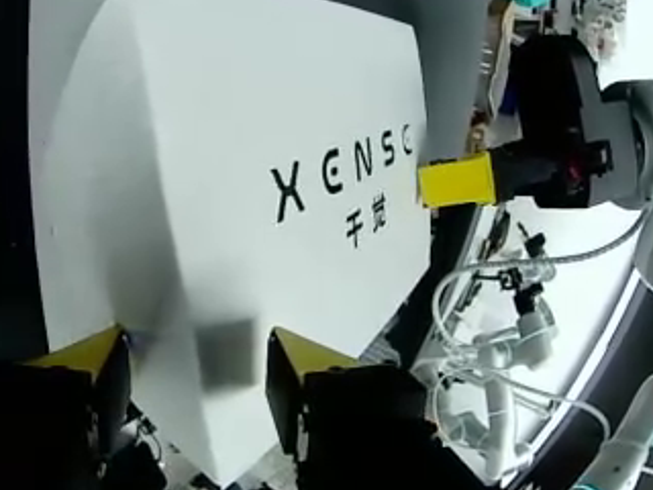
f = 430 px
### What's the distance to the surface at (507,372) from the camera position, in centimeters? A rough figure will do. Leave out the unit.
133

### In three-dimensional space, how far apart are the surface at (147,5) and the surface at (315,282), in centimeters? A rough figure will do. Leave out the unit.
11

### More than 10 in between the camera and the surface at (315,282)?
No.

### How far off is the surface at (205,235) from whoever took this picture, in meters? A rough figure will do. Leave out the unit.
0.11

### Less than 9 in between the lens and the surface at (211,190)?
Yes.

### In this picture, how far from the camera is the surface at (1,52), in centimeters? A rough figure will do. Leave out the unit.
8

